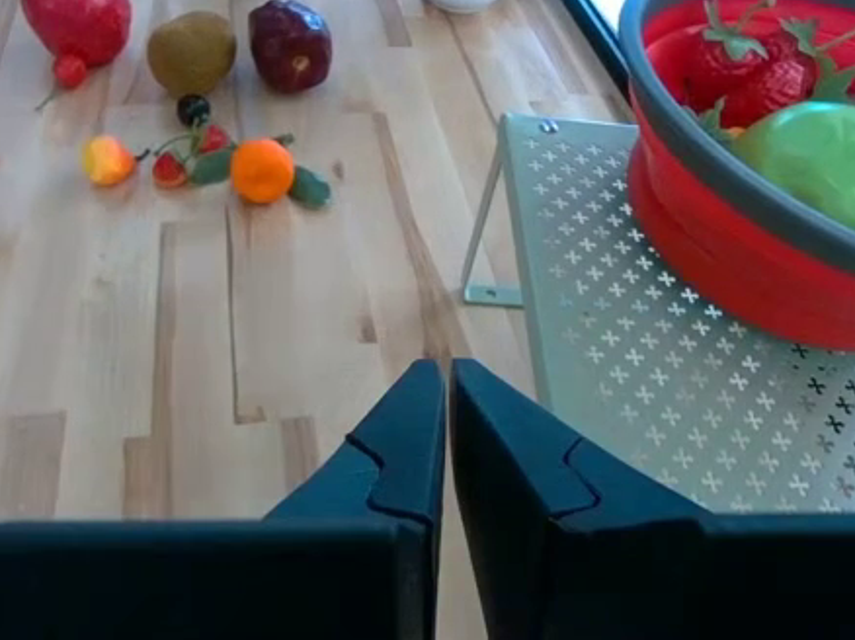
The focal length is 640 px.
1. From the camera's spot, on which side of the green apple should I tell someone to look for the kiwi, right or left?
left
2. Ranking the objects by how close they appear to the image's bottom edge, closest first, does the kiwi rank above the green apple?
no
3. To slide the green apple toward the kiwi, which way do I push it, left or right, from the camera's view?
left
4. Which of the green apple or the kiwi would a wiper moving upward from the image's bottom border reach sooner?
the green apple
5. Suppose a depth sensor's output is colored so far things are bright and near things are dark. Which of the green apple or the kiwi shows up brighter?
the kiwi
